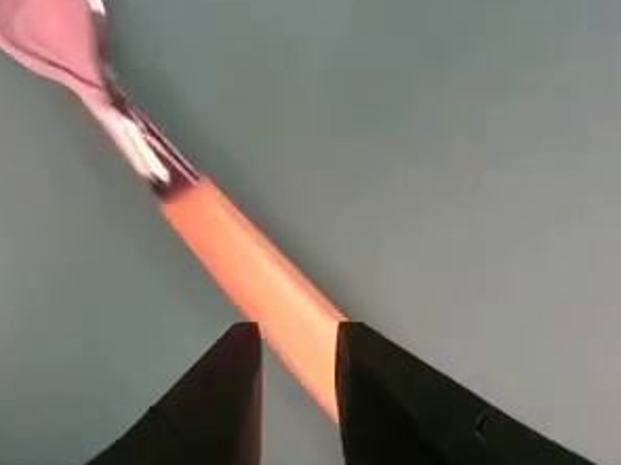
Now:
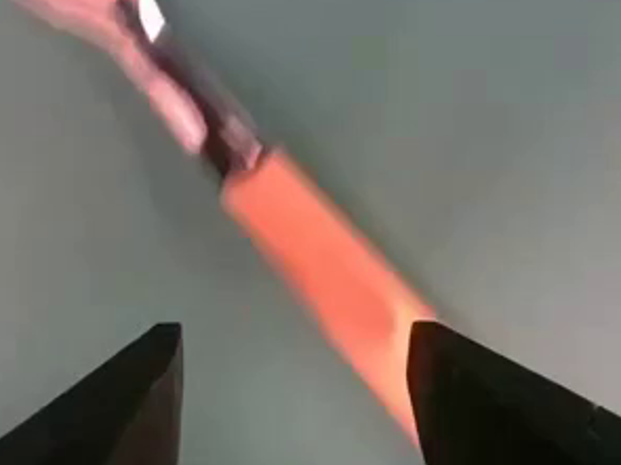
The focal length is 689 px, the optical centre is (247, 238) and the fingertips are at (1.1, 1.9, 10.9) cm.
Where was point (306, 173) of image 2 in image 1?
[230, 197]
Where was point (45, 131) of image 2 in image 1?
[20, 160]
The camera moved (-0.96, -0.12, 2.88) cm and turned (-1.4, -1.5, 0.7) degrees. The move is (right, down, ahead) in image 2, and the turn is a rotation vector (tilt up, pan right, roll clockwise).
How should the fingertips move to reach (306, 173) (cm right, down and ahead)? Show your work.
In image 1: (230, 197)
Lens distortion: small
Corrected for the turn = (230, 197) rotated by (1.4, 1.5, -0.7) degrees = (247, 180)
Shift in x = 247 - 306 = -59 px
Pixels from centre = 247 - 247 = 0 px
Depth = (focal length · move right - pixels from centre · move ahead) / shift = (689 · (-0.96) - 0 · 2.88) / (-59) = (-661.44 - 0) / (-59) = -661.44 / (-59) = 11.2 cm
Right of the camera = (x - centre x) · depth / focal length = (306 - 247) · 11.2 / 689 = 1.0 cm
Down from the camera = (y - centre y) · depth / focal length = (173 - 238) · 11.2 / 689 = -1.1 cm
Offset = (right, down, depth) - fingertips = (1.0, -1.1, 11.2) - (1.1, 1.9, 10.9) = (-0.1, -3.0, 0.3) cm
Is that point where the fingertips would close? no
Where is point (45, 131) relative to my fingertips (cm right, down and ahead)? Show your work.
In image 1: (20, 160)
Lens distortion: small
Corrected for the turn = (20, 160) rotated by (1.4, 1.5, -0.7) degrees = (38, 146)
Shift in y = 146 - 131 = 15 px
Pixels from centre = 146 - 238 = -92 px
Depth = (focal length · move down - pixels from centre · move ahead) / shift = (689 · (-0.12) - (-92) · 2.88) / 15 = (-82.68 - (-264.96)) / 15 = 182.28 / 15 = 12.2 cm
Right of the camera = (x - centre x) · depth / focal length = (45 - 247) · 12.2 / 689 = -3.6 cm
Down from the camera = (y - centre y) · depth / focal length = (131 - 238) · 12.2 / 689 = -1.9 cm
Offset = (right, down, depth) - fingertips = (-3.6, -1.9, 12.2) - (1.1, 1.9, 10.9) = (-4.7, -3.8, 1.3) cm
Is that point where the fingertips would close? no
